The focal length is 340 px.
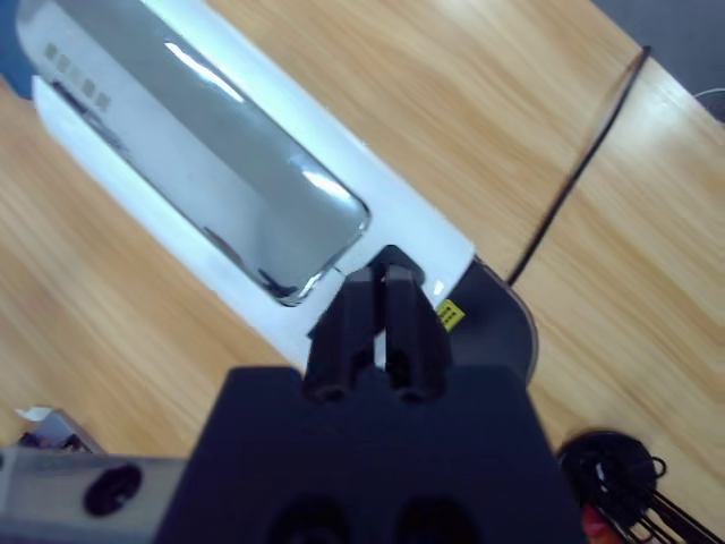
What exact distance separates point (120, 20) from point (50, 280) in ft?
1.141

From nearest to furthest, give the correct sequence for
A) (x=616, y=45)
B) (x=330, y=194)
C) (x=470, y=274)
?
(x=330, y=194) → (x=470, y=274) → (x=616, y=45)

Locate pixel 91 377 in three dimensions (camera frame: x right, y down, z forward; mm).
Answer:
(-297, 95, 352)

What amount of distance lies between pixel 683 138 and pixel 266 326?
1.439 feet

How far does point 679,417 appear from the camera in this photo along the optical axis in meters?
0.336

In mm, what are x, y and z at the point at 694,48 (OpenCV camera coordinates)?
(1087, -809, 1066)

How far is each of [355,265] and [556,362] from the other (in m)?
0.298

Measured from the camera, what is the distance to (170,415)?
350 mm

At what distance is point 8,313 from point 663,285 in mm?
690

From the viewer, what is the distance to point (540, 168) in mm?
335

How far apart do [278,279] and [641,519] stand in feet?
1.383

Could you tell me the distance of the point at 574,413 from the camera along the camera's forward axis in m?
0.339

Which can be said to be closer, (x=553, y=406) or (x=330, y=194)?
(x=330, y=194)

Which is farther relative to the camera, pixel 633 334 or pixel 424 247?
pixel 633 334

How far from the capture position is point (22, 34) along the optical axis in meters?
0.123

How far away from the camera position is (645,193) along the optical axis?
332 millimetres

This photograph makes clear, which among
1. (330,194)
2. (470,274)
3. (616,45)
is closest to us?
(330,194)

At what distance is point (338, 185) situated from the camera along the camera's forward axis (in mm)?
129

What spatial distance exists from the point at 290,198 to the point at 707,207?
1.393 ft

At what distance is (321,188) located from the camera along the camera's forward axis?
127mm

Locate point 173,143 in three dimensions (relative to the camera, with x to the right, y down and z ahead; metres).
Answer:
(-0.076, -0.055, 0.128)

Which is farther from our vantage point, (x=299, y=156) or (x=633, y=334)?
(x=633, y=334)

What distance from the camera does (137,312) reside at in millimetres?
350
